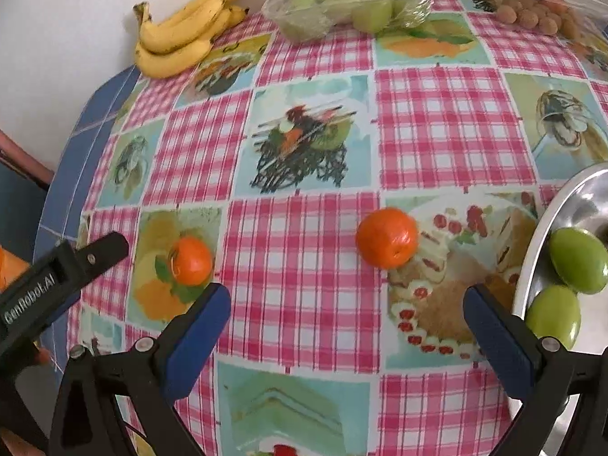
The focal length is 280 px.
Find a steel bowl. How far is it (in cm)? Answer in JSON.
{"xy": [577, 203], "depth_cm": 14.0}
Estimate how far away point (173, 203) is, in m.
0.224
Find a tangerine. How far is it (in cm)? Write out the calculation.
Position in the image: (387, 237)
Endpoints: (365, 260), (409, 216)
Size in the image = sqrt((409 - 365)**2 + (260 - 216)**2) = 62 px
Actual size ~ 3.5 cm
Distance from the camera = focal length * actual size / size in the image = 280 * 3.5 / 62 = 15.8 cm
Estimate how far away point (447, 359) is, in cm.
14.2
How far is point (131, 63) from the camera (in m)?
0.394
